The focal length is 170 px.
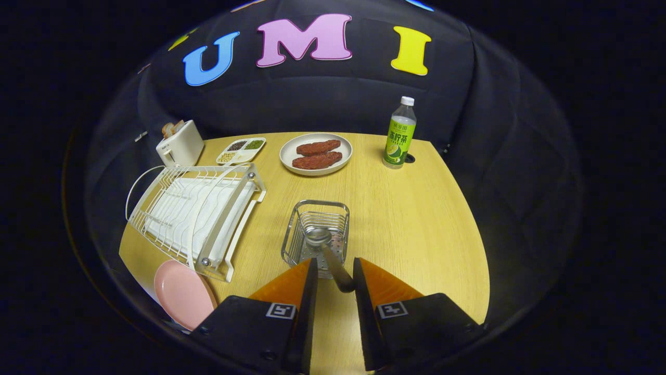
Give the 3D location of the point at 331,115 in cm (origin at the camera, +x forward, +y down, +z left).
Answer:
(59.1, -34.6, 2.4)

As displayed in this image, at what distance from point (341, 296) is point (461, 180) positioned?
85.9 centimetres

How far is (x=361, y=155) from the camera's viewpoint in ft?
1.549

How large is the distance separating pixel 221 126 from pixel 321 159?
0.562 meters

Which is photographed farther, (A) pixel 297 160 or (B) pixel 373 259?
(A) pixel 297 160

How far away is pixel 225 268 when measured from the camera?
231mm

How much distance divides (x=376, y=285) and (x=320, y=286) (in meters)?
0.169

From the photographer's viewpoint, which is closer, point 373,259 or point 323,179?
point 373,259

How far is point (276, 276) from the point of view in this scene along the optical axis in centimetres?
23.1

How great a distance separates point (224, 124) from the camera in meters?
0.574

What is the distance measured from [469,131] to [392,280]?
2.870 ft

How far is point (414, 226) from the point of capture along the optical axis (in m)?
0.307

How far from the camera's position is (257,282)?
0.721 ft

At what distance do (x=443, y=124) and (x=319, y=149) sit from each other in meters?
0.612

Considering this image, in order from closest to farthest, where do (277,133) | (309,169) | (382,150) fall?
(309,169) → (382,150) → (277,133)

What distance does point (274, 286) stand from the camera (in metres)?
0.092

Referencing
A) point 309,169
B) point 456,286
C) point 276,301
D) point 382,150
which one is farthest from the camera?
point 382,150

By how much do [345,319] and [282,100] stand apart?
0.736m

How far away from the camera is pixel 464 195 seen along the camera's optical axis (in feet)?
2.339

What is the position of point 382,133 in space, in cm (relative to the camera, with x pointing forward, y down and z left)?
(65.2, -29.3, -18.8)

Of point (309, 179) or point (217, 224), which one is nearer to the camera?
point (217, 224)

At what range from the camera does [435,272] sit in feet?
0.769

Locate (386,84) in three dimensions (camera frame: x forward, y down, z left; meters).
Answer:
(0.487, -0.467, -0.183)
